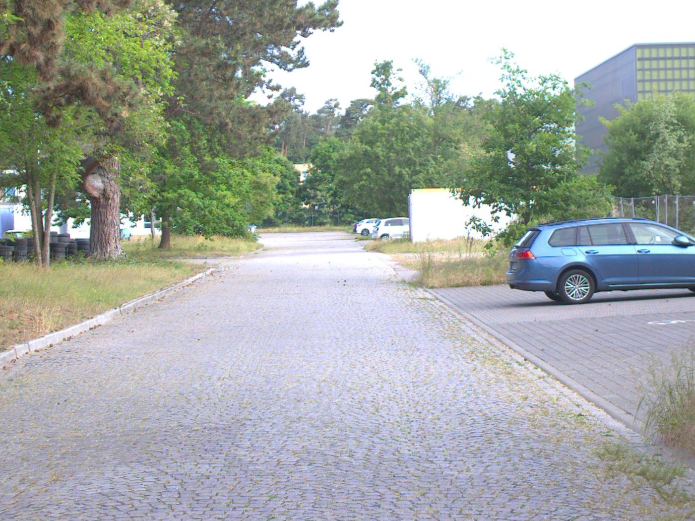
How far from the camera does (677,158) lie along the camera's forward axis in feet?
254

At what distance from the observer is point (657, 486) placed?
1018 cm

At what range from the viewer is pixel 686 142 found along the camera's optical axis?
3014 inches

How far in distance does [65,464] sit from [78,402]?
4.19 m

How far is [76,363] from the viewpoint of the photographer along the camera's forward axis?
20117mm

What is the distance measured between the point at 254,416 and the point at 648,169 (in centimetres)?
6590

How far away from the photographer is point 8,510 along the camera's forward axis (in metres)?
9.41

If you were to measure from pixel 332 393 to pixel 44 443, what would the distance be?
3.60 meters

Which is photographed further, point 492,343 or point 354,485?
point 492,343

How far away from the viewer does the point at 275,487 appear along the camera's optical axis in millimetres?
9965

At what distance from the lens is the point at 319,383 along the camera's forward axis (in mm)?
16647

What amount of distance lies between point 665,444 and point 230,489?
3374 mm

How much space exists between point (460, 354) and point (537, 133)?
21.5 m

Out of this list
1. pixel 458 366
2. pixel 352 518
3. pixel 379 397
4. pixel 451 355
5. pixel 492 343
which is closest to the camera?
pixel 352 518

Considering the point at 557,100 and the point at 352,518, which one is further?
the point at 557,100

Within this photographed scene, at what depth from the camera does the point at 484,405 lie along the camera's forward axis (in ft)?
48.4

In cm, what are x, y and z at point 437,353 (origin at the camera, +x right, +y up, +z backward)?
(106, -110, -2037)

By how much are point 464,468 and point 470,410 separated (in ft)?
12.1

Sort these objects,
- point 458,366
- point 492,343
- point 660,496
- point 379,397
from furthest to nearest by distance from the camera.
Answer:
point 492,343 → point 458,366 → point 379,397 → point 660,496

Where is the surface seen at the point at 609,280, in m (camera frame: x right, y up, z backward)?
(4.61, -0.35, -30.51)

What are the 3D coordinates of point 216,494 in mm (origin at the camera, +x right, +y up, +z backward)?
(-736, -1306, -9703)

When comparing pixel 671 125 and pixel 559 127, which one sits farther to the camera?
pixel 671 125

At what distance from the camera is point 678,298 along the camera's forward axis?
31.3m
